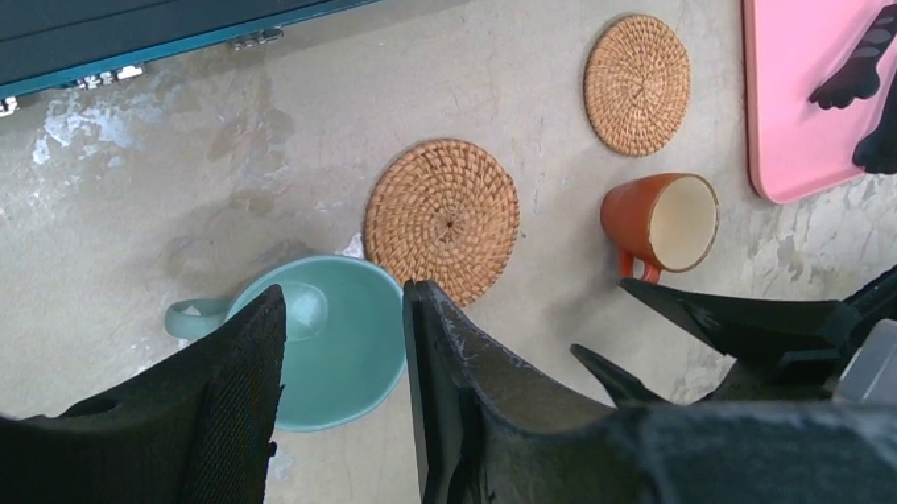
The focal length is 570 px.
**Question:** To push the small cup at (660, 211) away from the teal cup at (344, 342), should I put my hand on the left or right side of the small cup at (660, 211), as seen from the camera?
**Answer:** left

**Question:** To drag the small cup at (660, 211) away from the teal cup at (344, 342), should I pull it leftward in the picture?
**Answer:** no

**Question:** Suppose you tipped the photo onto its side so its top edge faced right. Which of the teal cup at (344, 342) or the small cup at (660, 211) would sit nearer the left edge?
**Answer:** the teal cup

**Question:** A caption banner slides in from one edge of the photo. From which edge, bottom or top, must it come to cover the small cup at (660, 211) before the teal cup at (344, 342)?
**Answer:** top

